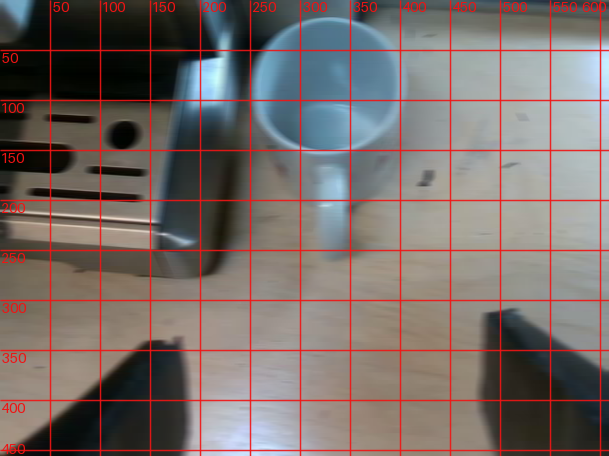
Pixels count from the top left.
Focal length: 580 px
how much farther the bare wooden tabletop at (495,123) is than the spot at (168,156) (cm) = 5.6
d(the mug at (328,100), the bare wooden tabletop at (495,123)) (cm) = 11.5
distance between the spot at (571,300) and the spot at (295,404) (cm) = 18.3
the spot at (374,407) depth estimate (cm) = 35.5
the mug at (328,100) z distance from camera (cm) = 38.9
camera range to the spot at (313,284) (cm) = 37.7
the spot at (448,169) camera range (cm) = 39.3
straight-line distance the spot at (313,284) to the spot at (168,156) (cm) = 12.1
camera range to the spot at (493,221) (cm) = 38.1
